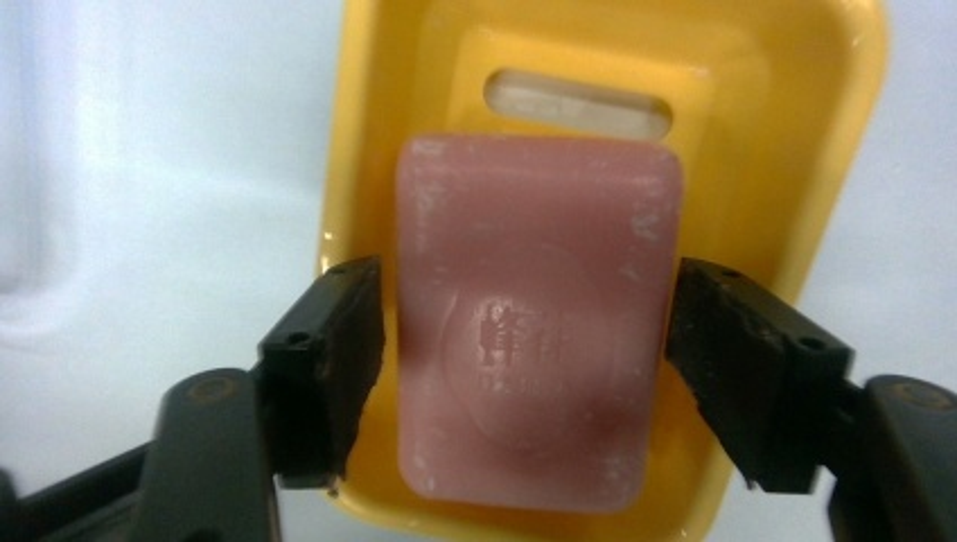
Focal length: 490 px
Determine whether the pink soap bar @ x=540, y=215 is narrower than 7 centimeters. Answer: Yes.
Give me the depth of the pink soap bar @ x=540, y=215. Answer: About 7.4 centimeters from the camera.
